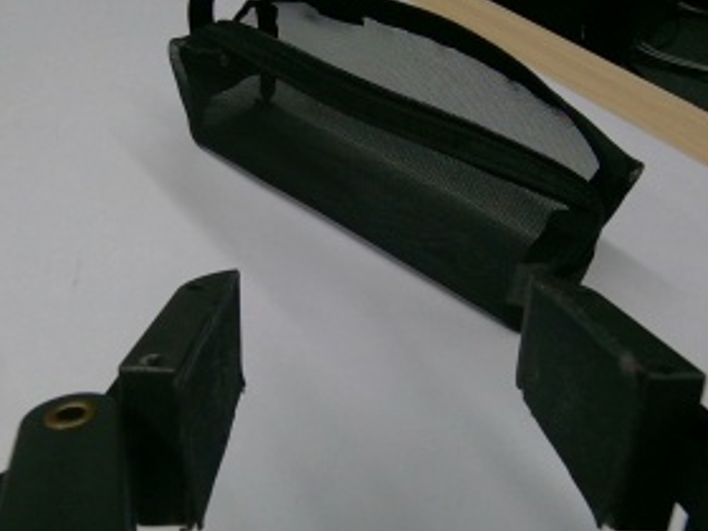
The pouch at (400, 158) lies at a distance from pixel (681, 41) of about 202 cm.
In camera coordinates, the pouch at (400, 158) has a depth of 26 cm.
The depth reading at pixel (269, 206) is 27 cm.
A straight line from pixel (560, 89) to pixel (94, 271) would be 30 cm long.
